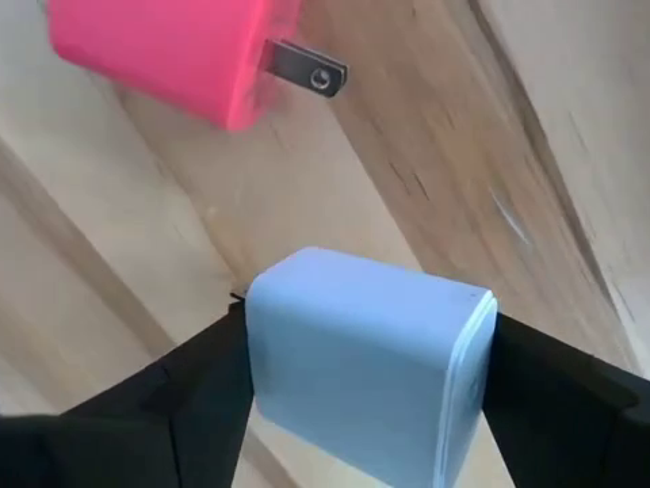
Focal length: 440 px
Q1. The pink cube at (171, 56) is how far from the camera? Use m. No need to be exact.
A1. roughly 0.08 m

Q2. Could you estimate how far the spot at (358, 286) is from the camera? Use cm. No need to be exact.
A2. roughly 9 cm

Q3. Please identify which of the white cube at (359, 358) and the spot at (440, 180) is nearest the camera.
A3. the white cube at (359, 358)

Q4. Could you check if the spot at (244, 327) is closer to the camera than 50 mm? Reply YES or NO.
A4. NO

